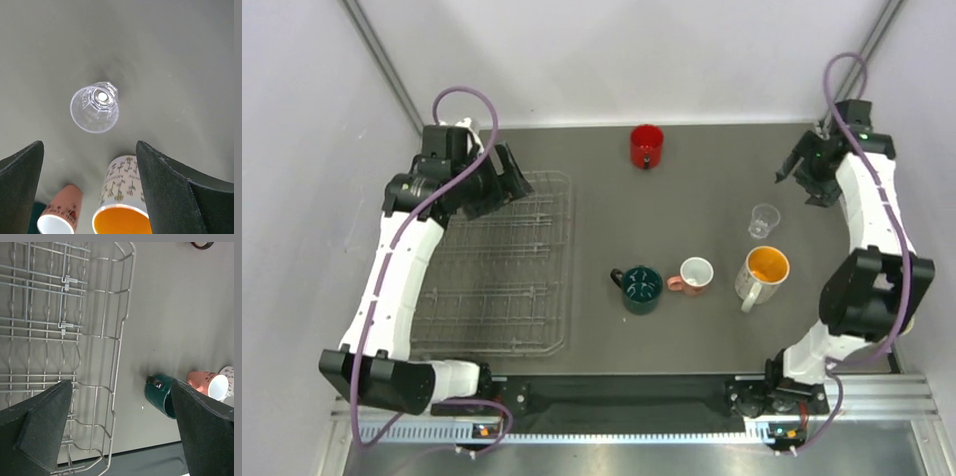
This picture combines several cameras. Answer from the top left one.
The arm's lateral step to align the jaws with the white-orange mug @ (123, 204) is 4 cm right.
